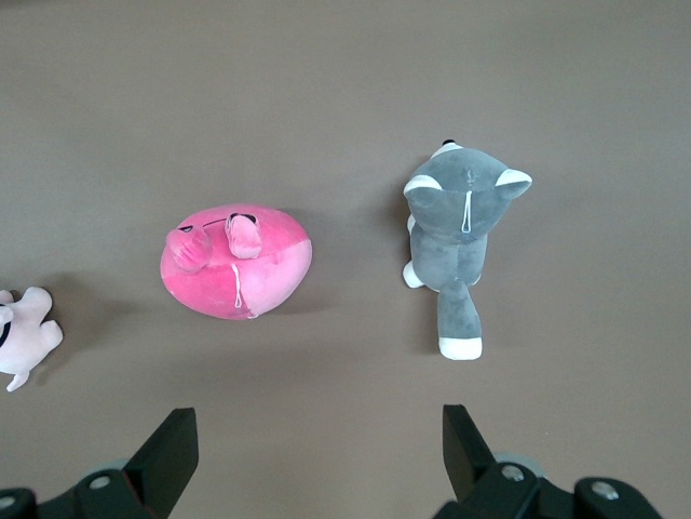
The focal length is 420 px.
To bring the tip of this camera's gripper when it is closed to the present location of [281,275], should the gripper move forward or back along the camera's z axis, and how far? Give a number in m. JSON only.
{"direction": "forward", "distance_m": 0.343}

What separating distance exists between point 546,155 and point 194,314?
56.8 centimetres

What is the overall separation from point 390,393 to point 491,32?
545 mm

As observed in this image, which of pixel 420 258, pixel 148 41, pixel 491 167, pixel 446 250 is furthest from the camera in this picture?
pixel 148 41

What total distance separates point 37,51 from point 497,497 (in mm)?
786

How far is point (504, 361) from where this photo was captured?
0.624 meters

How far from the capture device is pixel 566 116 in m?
0.600

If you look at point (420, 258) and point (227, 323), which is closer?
point (420, 258)

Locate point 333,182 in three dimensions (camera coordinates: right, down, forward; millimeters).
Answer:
(-22, -115, 609)

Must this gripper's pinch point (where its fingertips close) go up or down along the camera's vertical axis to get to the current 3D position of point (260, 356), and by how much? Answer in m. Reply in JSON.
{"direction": "down", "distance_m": 0.083}

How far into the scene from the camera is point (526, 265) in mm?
614

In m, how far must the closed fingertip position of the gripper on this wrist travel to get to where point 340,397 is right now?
0.489

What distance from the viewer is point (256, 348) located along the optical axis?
62.6 cm

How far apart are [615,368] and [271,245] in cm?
54.1

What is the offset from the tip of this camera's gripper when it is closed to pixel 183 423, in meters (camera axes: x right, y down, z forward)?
(-0.045, -0.005, -0.023)

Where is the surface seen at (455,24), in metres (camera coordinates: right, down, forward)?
(0.153, -0.339, 0.593)

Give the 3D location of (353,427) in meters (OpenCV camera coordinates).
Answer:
(0.008, 0.253, 0.633)

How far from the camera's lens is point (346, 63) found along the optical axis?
0.598 metres

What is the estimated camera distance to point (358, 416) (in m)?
0.632

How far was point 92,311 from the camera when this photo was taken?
0.624 meters

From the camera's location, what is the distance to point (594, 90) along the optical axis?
0.597 metres

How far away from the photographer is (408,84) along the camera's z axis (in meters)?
0.599

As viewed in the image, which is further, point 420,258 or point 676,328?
point 676,328

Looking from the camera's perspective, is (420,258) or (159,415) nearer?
(420,258)

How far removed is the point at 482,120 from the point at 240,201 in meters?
0.370

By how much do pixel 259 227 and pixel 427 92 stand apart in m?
0.325

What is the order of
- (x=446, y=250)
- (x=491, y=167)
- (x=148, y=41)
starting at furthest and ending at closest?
(x=148, y=41) → (x=446, y=250) → (x=491, y=167)
